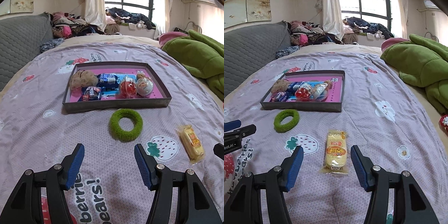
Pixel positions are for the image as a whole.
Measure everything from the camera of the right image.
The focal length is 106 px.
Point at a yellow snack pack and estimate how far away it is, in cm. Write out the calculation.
Position in the image: (335, 152)
Opposite edges: (325, 151), (347, 152)
Apparent size = √((347 − 325)² + (152 − 151)²) = 22 px
True size ≈ 4.0 cm
Depth = focal length × true size ÷ apparent size = 106 × 4.0 ÷ 22 = 19.3 cm
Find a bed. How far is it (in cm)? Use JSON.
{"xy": [363, 120], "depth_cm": 26.9}
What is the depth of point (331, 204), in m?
0.140
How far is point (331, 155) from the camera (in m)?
0.187
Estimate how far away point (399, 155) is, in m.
0.179
